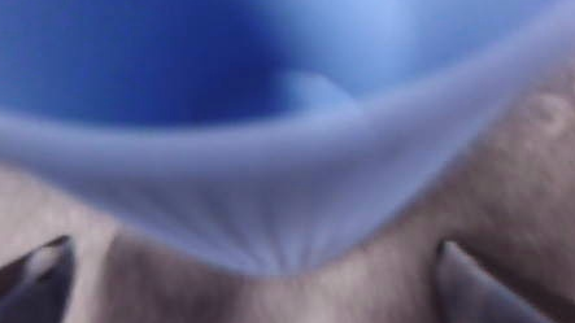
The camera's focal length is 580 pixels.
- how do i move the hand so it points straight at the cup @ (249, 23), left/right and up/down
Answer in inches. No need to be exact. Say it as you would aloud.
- Zero inches left, then two inches up.
